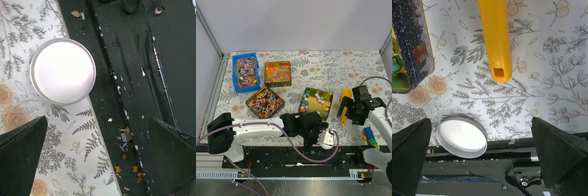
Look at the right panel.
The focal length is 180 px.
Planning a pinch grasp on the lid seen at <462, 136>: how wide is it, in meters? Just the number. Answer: 0.087
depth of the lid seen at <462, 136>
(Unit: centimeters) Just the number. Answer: 29.5
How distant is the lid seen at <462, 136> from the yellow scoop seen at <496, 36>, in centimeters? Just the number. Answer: 18.4
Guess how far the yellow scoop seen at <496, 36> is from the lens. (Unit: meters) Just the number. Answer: 0.164
